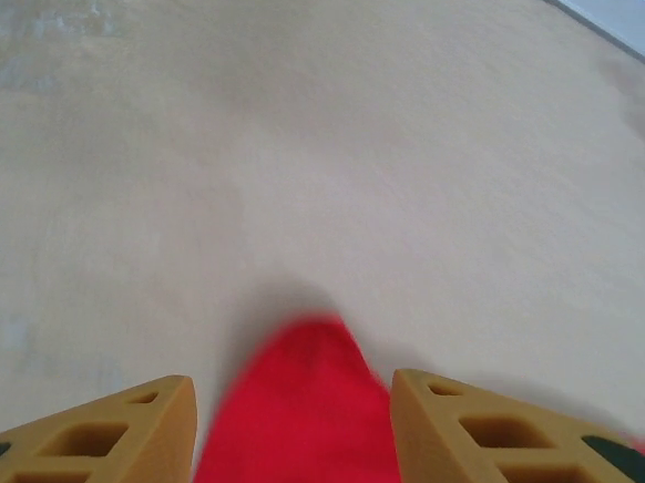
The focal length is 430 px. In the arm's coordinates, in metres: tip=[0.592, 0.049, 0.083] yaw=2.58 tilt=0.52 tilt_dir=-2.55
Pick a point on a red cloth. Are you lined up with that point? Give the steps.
Red cloth: at (301, 432)
Spot straight below the gripper: (250, 333)
Offset right in the image ≈ 0.018 m
Offset up in the image ≈ -0.037 m
Image right, in the arm's axes = (cos(yaw), sin(yaw)) = (cos(2.58), sin(2.58)) = (-0.846, 0.533)
Image up, in the arm's axes = (-sin(yaw), cos(yaw)) = (-0.533, -0.846)
Move = offset right · image right + offset up · image up = 0.018 · (-0.846, 0.533) + (-0.037) · (-0.533, -0.846) = (0.004, 0.041) m
Goal = tip + move = (0.592, 0.049) + (0.004, 0.041) = (0.596, 0.090) m
Distance to move = √(0.004² + 0.041²) = 0.041 m
Lined up (within 0.02 m)? 0.041 ≥ 0.02, so no
